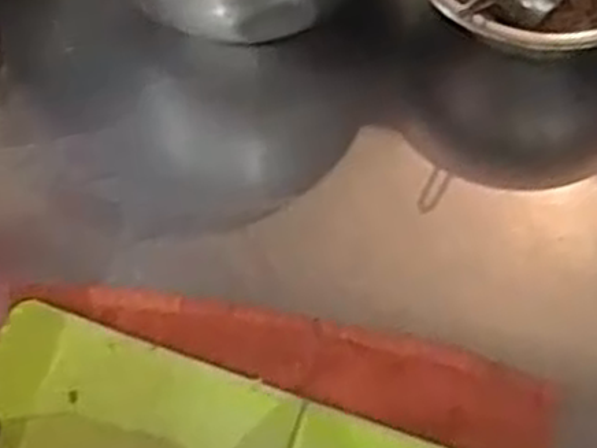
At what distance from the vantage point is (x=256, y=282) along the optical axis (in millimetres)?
599

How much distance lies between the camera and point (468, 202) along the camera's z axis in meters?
0.602

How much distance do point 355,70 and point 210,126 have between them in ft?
0.334

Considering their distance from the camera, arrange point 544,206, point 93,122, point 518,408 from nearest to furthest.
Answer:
point 518,408 < point 544,206 < point 93,122

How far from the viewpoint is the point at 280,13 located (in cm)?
59.9

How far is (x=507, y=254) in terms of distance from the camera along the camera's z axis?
1.933 feet

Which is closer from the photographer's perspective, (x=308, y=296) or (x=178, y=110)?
(x=308, y=296)

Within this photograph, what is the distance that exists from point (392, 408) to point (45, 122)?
11.42 inches

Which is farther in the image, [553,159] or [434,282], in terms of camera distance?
[553,159]

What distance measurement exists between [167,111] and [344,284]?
6.76 inches

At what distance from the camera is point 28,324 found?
579 millimetres

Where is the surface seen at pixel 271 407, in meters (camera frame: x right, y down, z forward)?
(-0.013, 0.093, 0.545)

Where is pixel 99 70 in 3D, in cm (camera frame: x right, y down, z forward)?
(-12.8, -9.9, 68.0)

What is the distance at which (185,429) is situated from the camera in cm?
54.4

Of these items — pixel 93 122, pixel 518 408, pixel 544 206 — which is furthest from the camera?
pixel 93 122

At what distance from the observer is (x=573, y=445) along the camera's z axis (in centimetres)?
52.9

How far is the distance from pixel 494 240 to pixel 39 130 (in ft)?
0.957

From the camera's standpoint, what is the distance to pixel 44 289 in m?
0.594

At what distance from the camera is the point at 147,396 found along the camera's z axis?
0.554 m

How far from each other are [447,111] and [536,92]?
6.0 centimetres

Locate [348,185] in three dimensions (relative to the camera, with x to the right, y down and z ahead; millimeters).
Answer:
(30, -23, 611)

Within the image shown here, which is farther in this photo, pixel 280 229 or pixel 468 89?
pixel 468 89

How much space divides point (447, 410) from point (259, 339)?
0.351ft
